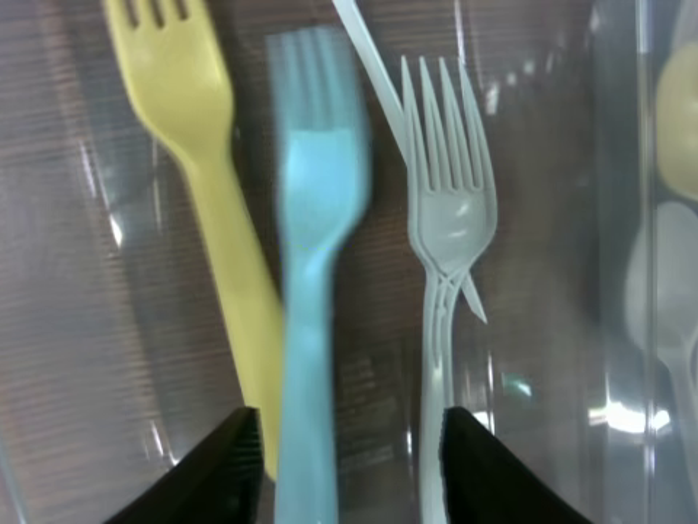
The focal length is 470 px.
- Suppose a toy car drives from the white spoon at pixel (682, 240) straight to the photo's right side. Does it have to cross the middle of the photo?
- no
- If the picture were gradually cropped from its left side, which of the white fork at pixel (452, 195) or the white spoon at pixel (682, 240) would survive longer?
- the white spoon
